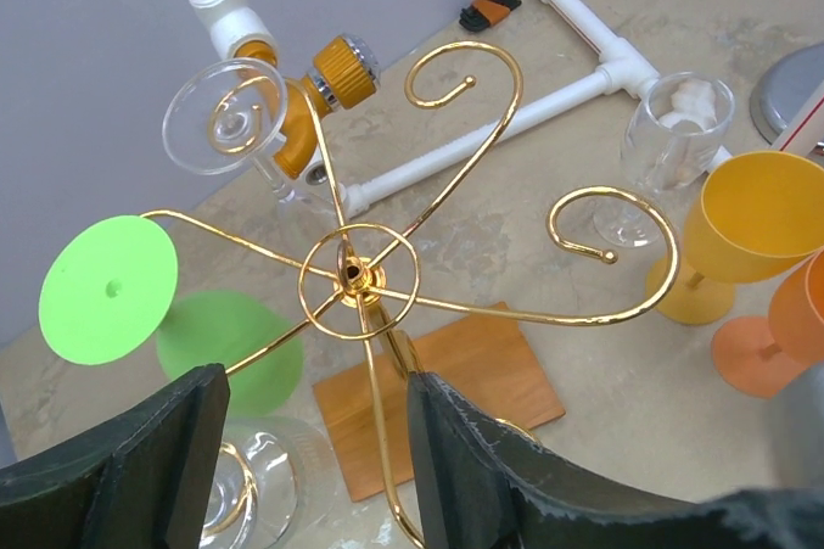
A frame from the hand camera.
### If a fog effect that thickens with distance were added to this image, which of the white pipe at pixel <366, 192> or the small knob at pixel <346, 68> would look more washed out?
the white pipe

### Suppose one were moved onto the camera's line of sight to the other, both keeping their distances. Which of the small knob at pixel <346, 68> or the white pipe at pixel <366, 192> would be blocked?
the white pipe

